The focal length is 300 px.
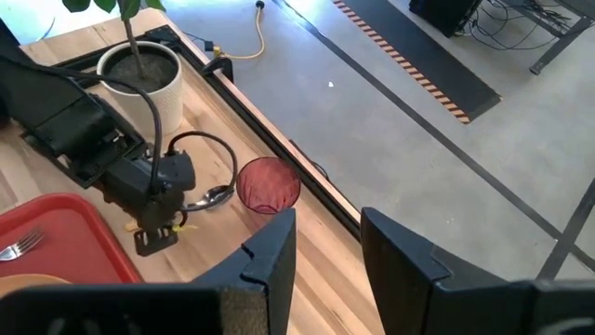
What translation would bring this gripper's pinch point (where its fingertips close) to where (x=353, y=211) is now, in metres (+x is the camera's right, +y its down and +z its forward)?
(0.088, 0.065, 0.476)

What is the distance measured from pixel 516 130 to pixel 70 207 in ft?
7.909

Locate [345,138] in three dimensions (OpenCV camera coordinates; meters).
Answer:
(0.252, -0.176, 1.782)

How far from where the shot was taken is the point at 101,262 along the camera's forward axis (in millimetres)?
480

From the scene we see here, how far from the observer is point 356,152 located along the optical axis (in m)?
1.743

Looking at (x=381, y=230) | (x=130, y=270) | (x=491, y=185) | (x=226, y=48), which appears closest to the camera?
(x=381, y=230)

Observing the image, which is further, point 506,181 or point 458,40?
point 458,40

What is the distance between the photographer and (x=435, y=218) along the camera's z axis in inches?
62.92

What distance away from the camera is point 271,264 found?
6.5 cm

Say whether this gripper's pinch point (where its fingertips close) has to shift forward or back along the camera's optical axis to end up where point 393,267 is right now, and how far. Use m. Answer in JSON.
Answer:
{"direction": "back", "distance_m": 0.031}

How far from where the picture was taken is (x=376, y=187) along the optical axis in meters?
1.643

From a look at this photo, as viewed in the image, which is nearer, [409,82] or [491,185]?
[491,185]

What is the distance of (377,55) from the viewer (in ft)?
7.278

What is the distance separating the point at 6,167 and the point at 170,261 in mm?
344

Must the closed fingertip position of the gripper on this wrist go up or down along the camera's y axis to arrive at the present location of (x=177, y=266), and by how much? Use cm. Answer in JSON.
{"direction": "down", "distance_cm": 14.3}

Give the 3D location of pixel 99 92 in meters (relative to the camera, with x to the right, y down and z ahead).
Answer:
(-0.436, -0.162, 0.644)

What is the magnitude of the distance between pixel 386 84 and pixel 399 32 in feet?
2.095

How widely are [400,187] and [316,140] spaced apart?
533 mm

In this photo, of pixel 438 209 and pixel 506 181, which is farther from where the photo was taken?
pixel 506 181

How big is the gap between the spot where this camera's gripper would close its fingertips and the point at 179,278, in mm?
462

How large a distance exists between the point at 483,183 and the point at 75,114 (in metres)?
1.953

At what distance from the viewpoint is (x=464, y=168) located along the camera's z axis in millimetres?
1798

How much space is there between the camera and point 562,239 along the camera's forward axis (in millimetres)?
1647

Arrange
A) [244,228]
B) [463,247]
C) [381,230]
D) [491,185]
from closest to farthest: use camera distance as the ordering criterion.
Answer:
[381,230]
[244,228]
[463,247]
[491,185]

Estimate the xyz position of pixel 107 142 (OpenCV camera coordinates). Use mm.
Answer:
(-217, -28, 334)

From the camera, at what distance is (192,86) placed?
694 millimetres

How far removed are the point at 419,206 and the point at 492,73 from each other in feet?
4.716
